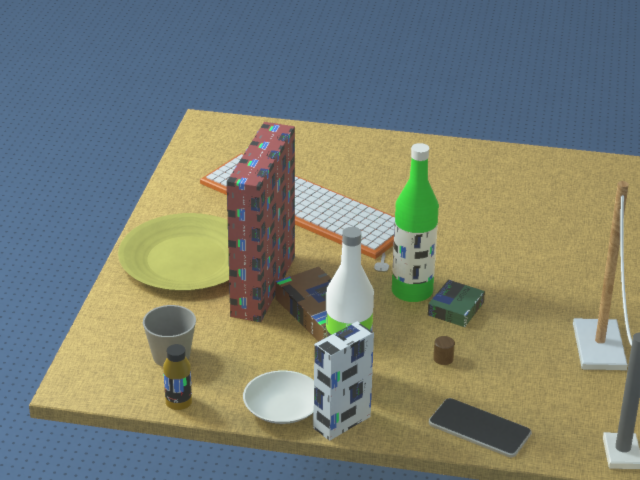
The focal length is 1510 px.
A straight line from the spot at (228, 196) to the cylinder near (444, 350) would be 0.45 metres long.
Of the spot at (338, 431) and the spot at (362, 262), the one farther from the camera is the spot at (362, 262).
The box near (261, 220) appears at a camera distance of 2.55 metres.
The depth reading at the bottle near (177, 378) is 2.43 metres.
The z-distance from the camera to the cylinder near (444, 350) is 2.55 metres.
